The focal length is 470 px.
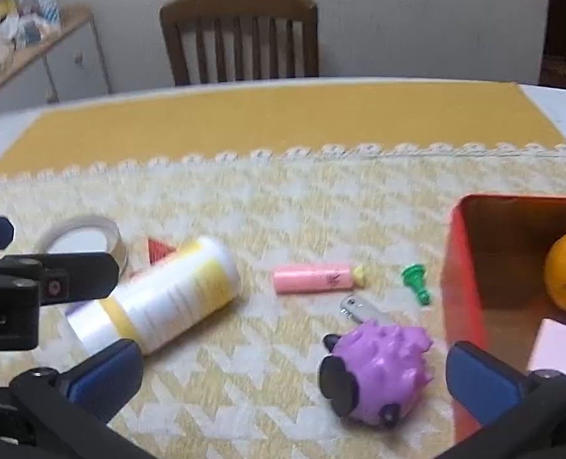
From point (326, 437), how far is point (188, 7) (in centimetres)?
114.1

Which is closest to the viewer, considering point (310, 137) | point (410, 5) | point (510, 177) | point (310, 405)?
point (310, 405)

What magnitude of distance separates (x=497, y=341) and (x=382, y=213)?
146 millimetres

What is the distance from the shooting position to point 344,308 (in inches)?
11.53

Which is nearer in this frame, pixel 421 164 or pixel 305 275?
pixel 305 275

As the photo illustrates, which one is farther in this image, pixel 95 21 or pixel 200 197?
pixel 95 21

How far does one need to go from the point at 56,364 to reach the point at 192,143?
28.0 centimetres

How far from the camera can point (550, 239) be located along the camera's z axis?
0.929ft

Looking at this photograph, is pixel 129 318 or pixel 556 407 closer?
pixel 556 407

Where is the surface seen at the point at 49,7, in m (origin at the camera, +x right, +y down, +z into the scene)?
(-0.586, -0.556, 0.972)

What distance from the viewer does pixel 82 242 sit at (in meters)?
0.344

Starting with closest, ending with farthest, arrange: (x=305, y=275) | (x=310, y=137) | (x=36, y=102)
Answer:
(x=305, y=275), (x=310, y=137), (x=36, y=102)

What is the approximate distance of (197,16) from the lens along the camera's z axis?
111.3 cm

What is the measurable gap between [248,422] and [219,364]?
0.044 metres

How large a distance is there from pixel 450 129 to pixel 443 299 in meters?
0.243

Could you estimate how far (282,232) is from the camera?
0.361m

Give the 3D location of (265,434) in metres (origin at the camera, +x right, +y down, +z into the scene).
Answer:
(-0.010, 0.109, 0.233)

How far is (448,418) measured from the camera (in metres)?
0.227

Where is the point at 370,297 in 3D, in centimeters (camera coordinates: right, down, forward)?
(5.7, 4.4, 30.2)

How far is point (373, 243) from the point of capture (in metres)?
0.342

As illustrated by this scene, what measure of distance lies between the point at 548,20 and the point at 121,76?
2.652m

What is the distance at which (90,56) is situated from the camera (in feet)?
3.748

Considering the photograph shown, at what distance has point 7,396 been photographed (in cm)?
7.4
